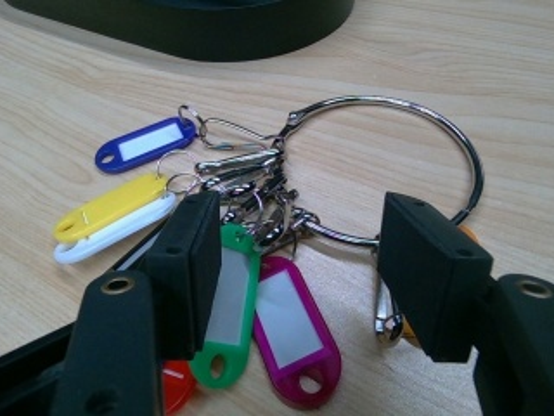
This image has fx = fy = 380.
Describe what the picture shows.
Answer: A black gripper is held over a large silver metal ring with clips and colourful plastic key tags on a light wood-grain surface, with part of a dark rounded object behind it.
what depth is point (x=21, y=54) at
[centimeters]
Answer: approx. 23.0 centimeters
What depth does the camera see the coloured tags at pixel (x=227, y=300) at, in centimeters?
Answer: approx. 11.5 centimeters
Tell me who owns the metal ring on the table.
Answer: I can't tell who owns it from the photo.
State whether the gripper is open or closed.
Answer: The gripper is open.
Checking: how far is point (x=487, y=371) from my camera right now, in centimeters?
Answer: approx. 6.8 centimeters
